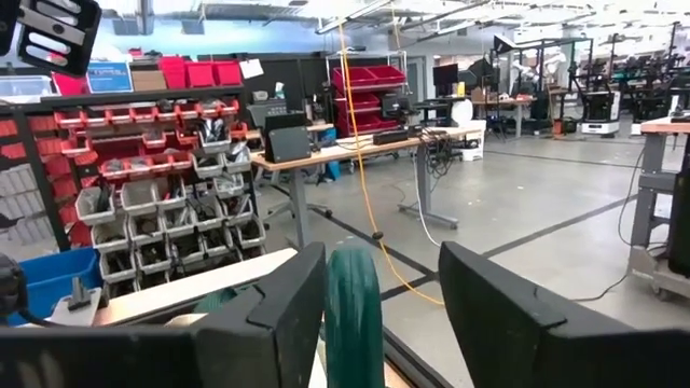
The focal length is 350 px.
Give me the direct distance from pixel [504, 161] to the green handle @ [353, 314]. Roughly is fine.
5.2 meters

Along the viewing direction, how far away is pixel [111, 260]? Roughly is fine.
1.8 meters

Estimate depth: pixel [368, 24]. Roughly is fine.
5.4 meters

